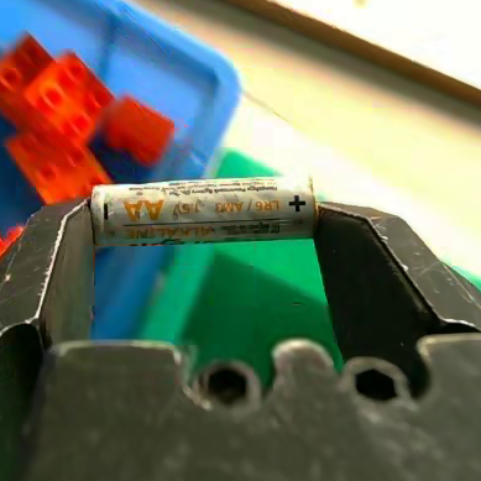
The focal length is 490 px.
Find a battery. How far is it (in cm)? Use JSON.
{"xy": [241, 209], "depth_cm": 10.5}
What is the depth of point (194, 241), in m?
0.107
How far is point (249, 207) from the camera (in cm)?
10.5
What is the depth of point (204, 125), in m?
0.193
